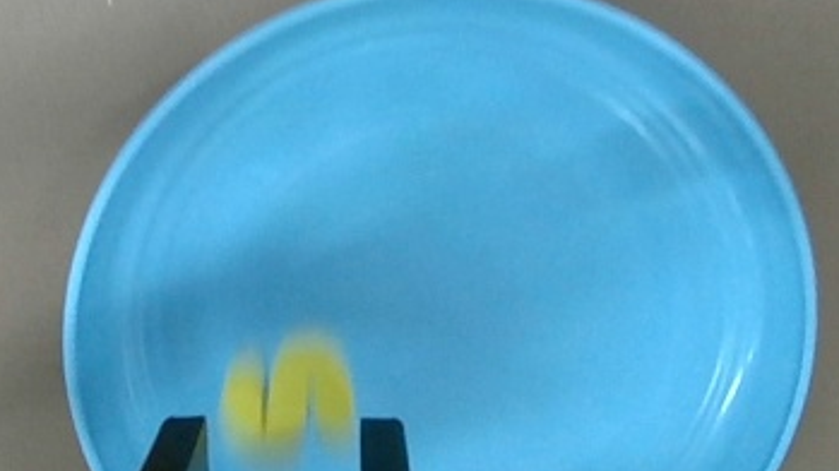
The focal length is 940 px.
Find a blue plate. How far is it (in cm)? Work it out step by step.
Position in the image: (479, 179)
Opposite edges: (70, 389), (801, 220)
Span in the image = sqrt((801 - 70)^2 + (389 - 220)^2) = 750 px
Physical span ≈ 19.3 cm
Depth = focal length * physical span / span in the image = 940 * 19.3 / 750 = 24.2 cm
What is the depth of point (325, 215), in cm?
25.3
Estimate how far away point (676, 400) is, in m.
0.263
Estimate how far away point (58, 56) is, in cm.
24.7
